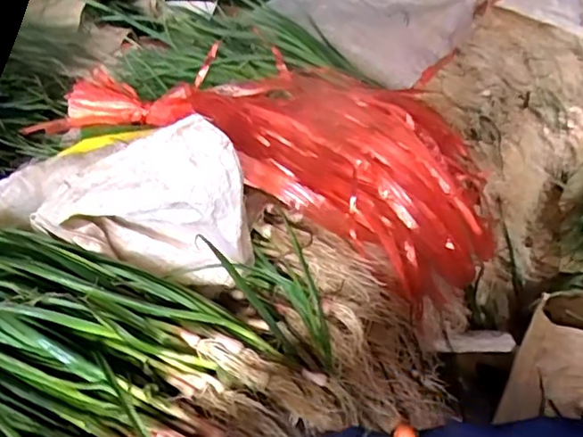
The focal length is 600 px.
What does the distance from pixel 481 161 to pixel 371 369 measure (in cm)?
54.1

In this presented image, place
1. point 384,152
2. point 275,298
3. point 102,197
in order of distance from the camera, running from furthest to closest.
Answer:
point 384,152 → point 275,298 → point 102,197

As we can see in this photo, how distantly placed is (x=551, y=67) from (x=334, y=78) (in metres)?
0.772

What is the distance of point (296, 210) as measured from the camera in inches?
24.75

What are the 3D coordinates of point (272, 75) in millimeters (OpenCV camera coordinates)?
(-26, -196, 816)

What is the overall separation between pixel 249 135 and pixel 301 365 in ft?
0.936

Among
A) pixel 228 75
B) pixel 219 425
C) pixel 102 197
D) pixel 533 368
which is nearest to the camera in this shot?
pixel 102 197

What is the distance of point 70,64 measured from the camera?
115.0cm

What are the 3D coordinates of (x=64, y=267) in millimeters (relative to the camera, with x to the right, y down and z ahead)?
(-203, 43, 532)

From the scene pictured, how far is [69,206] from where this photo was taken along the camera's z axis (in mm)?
464

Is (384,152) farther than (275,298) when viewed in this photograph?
Yes

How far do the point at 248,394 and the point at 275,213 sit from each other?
0.208m

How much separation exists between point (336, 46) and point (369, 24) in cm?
6.1

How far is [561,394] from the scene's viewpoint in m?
1.014

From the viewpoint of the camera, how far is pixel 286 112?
74.2 cm

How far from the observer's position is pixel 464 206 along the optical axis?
73.3 cm

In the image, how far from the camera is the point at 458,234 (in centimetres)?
72.9

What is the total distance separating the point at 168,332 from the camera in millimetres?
511

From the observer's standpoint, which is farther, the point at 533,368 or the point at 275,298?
the point at 533,368

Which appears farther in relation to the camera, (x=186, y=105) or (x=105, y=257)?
(x=186, y=105)

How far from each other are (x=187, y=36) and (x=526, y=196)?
2.362 feet

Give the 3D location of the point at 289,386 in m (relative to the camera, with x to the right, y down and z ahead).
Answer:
(-0.002, 0.148, 0.523)

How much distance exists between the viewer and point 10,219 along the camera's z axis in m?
0.745
